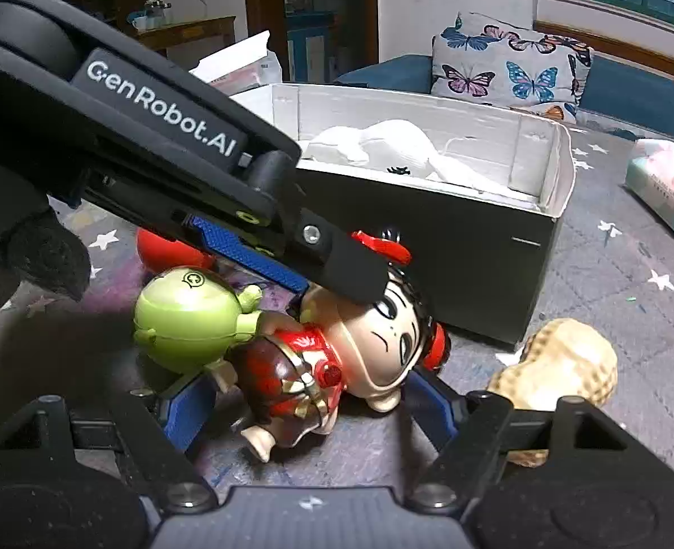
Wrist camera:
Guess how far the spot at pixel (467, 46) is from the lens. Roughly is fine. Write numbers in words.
One hundred forty-three centimetres.

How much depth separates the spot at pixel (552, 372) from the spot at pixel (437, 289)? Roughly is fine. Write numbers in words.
Five centimetres.

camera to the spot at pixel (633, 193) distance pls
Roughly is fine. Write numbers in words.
Thirty-three centimetres.

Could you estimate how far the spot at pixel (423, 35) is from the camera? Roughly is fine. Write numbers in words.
One hundred seventy-eight centimetres.

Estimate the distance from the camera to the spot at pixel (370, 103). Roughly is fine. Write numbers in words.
Thirty-five centimetres.

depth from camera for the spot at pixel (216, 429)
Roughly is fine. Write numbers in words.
Sixteen centimetres.

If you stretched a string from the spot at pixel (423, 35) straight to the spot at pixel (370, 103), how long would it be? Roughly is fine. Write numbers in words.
One hundred eighty centimetres.

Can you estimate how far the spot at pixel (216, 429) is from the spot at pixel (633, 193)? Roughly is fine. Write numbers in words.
Forty-one centimetres.

